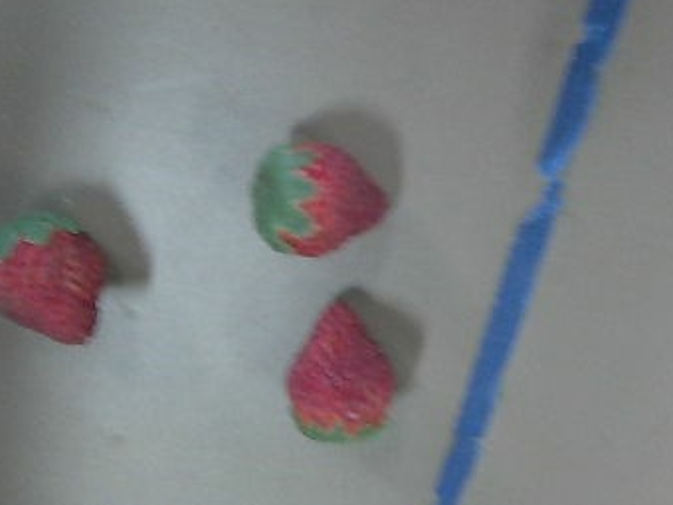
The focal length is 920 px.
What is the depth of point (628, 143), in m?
0.245
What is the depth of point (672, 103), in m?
0.240
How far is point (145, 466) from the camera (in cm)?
29.5
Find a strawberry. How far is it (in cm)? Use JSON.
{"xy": [46, 276], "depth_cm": 24.6}
